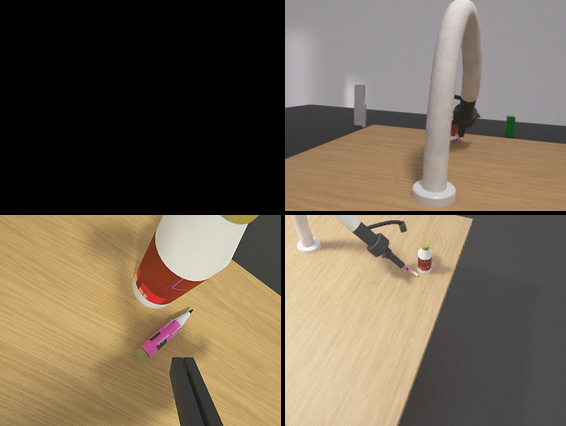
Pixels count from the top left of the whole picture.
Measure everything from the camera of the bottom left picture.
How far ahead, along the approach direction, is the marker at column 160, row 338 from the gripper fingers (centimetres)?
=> About 3.0 centimetres.
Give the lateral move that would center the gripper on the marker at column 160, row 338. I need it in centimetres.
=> Left by 1.4 centimetres.
